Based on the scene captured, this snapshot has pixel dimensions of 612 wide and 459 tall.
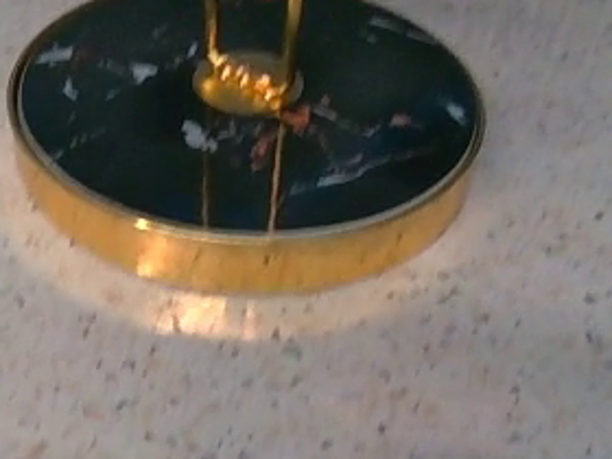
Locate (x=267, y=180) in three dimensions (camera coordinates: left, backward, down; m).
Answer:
(0.011, -0.248, -0.014)

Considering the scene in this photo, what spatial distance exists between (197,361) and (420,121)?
109mm

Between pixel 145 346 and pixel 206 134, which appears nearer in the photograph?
pixel 145 346

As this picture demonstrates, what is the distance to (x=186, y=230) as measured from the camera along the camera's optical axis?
0.229 metres

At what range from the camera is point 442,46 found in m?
0.311

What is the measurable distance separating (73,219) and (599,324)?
0.499 feet

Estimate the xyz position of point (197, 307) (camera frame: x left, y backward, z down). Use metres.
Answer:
(0.030, -0.235, 0.022)

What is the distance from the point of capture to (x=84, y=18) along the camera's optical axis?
12.05 inches

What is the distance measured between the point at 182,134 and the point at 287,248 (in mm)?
55

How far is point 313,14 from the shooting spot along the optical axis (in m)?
0.320

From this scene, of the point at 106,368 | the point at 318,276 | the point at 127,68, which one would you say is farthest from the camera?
the point at 127,68

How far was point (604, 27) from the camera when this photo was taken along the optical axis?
38.0 cm

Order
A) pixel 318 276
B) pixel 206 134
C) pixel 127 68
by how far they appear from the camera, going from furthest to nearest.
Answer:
pixel 127 68, pixel 206 134, pixel 318 276

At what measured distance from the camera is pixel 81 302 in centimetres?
23.1

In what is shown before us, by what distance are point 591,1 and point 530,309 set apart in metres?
0.203

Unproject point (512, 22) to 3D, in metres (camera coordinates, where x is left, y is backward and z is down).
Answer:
(-0.086, -0.374, -0.086)

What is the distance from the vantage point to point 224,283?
0.236m

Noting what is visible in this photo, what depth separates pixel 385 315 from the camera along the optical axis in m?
0.241

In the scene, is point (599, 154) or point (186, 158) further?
point (599, 154)

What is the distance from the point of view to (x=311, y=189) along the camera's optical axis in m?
0.246

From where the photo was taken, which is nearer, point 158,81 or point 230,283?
point 230,283

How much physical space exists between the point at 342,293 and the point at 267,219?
31 mm

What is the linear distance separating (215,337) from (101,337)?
0.100 feet
